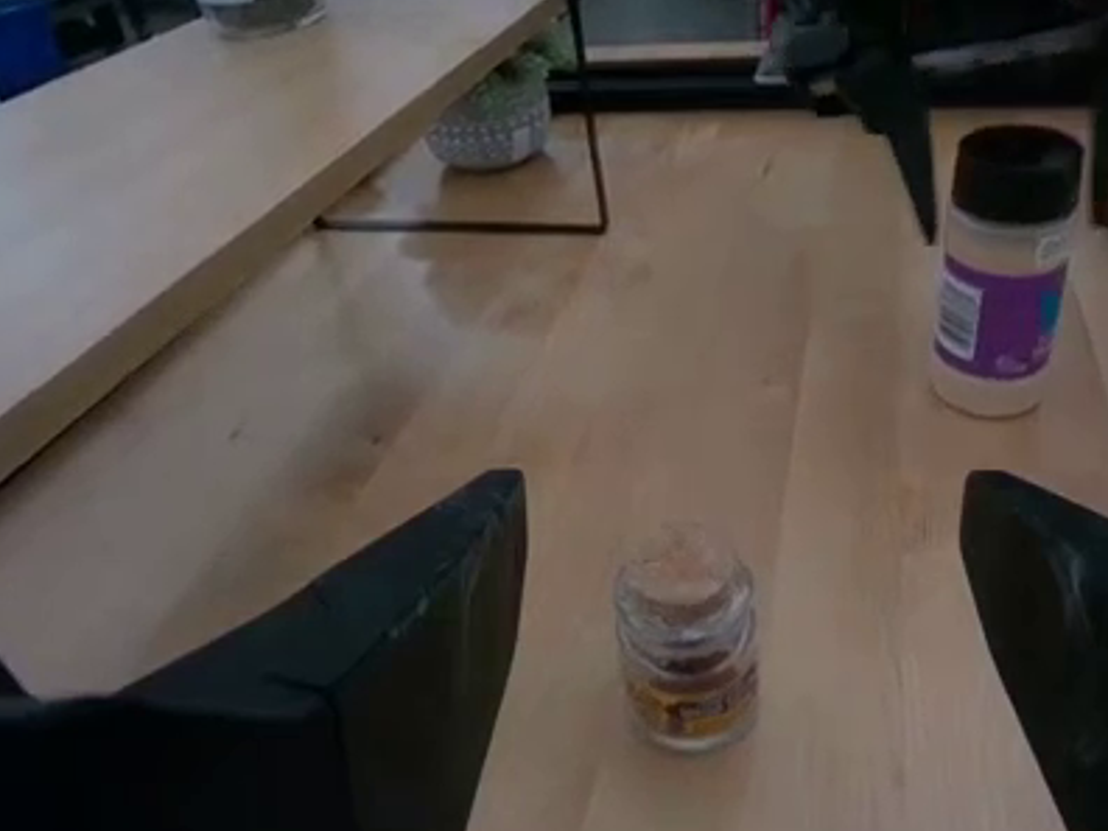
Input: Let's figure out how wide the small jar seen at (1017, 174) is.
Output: roughly 1.8 in
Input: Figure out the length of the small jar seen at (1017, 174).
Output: roughly 4.6 in
